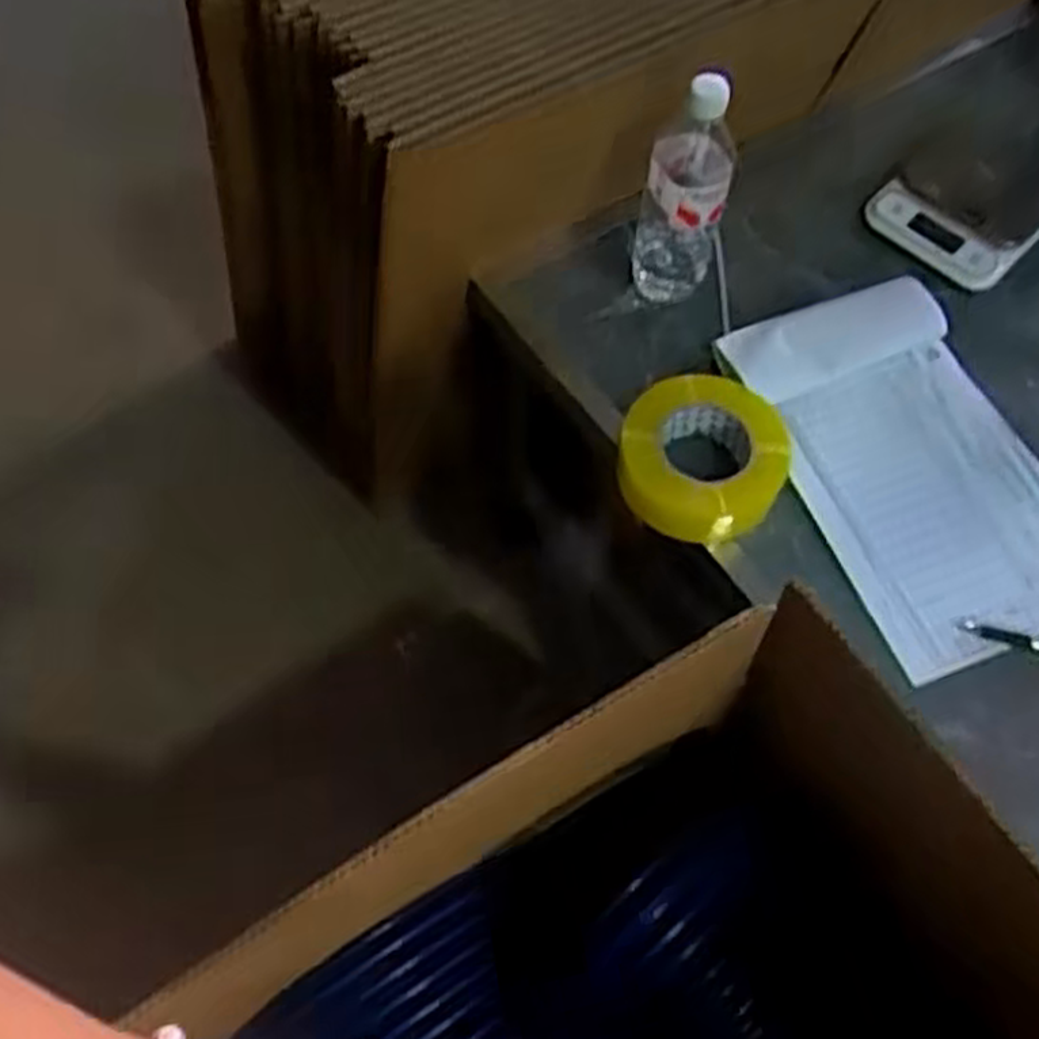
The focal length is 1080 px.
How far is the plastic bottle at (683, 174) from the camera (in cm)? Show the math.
Edge pixels: (710, 70), (664, 303)
Actual size ≈ 20.3 cm
Size in the image = √((710 - 664)² + (303 - 70)²) = 237 px
Distance from the camera = focal length × actual size / size in the image = 1080 × 20.3 / 237 = 92.5 cm
